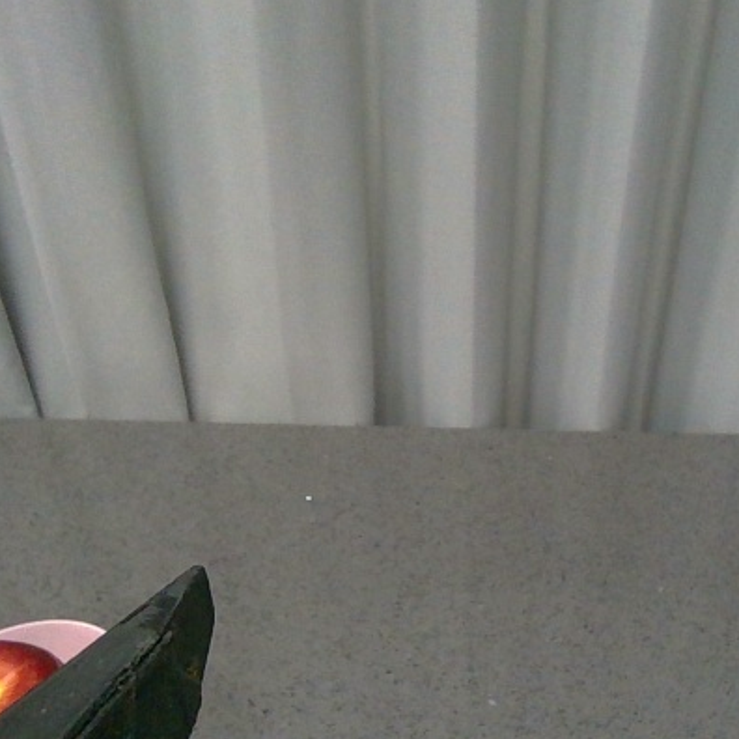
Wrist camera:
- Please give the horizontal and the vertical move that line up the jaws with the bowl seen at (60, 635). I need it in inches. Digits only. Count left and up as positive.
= (8.9, -9.8)
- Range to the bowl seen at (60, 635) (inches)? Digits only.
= 16.6
